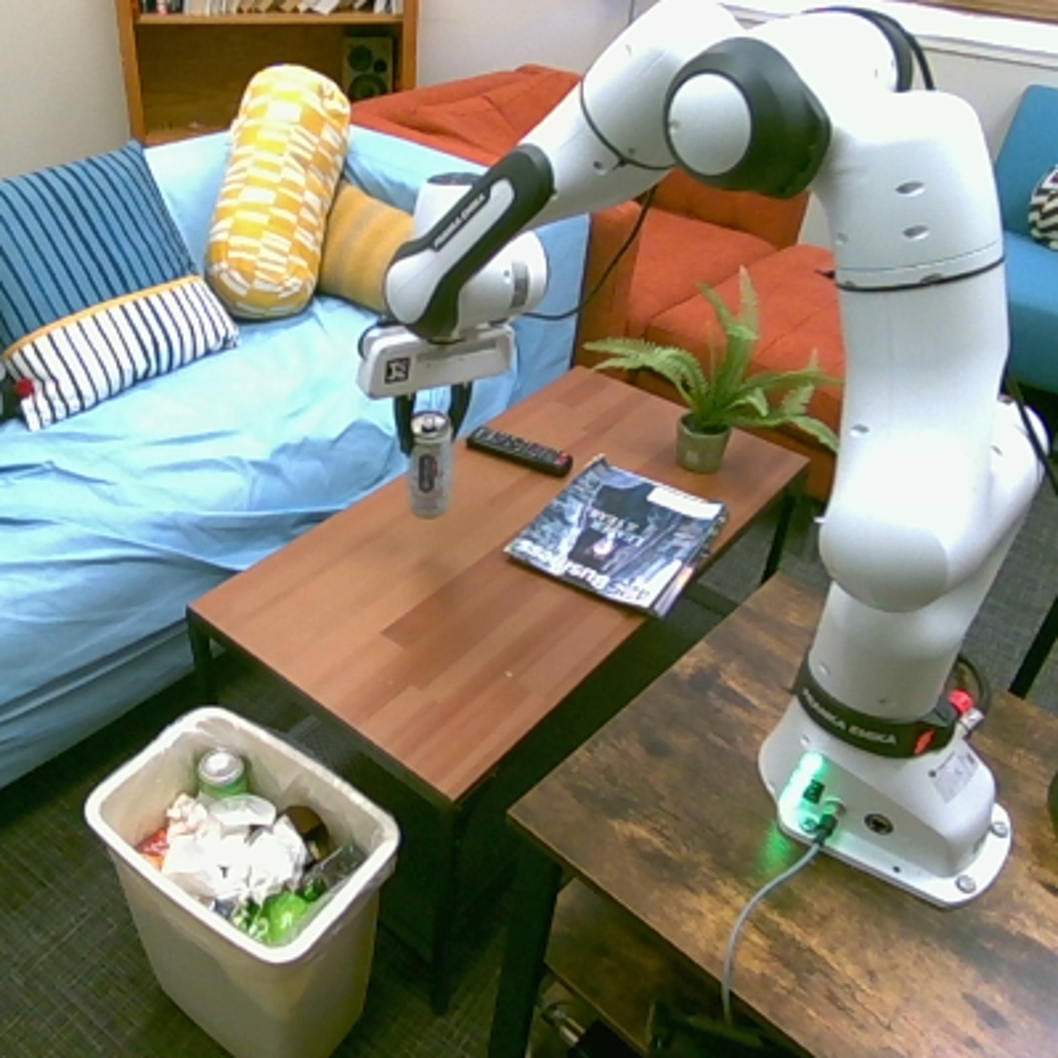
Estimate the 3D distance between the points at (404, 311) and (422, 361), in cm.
17.9
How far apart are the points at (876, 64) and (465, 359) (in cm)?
59.4
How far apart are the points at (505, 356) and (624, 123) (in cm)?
45.7
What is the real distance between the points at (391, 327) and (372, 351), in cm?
3.4
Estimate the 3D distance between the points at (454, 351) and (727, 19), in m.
0.52
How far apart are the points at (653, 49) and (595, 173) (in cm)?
11.4
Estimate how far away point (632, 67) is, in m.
0.83
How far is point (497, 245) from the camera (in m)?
0.96
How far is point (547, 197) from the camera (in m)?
0.92
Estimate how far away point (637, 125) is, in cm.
84.9
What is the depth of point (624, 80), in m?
0.84
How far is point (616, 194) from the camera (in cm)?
91.6
